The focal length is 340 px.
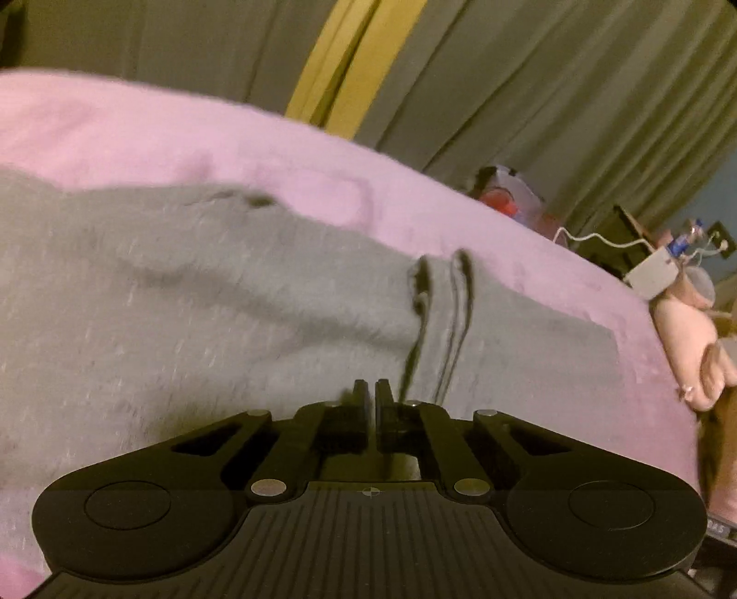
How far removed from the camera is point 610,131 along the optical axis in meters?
0.929

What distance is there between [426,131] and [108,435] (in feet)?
3.771

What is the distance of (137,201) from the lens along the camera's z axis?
178 mm

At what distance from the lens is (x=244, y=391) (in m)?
0.166

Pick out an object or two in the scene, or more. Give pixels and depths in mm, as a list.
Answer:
- pink blanket (323, 175): 309 mm

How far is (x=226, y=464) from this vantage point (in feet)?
0.218

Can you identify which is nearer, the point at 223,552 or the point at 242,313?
the point at 223,552

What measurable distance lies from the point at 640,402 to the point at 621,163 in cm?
114.3

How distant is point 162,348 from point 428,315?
0.153 m

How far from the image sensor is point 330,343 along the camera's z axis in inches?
7.79

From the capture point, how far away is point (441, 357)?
0.647 ft

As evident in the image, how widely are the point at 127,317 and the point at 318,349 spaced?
109 millimetres

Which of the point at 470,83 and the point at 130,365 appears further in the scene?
the point at 470,83

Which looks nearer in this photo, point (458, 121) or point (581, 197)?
point (458, 121)

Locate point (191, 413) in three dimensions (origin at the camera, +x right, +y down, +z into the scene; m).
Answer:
(-0.087, 0.051, 0.146)

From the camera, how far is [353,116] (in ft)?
3.171

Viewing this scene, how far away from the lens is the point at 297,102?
904 mm

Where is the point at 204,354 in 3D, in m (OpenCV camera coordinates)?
(-0.087, 0.025, 0.165)
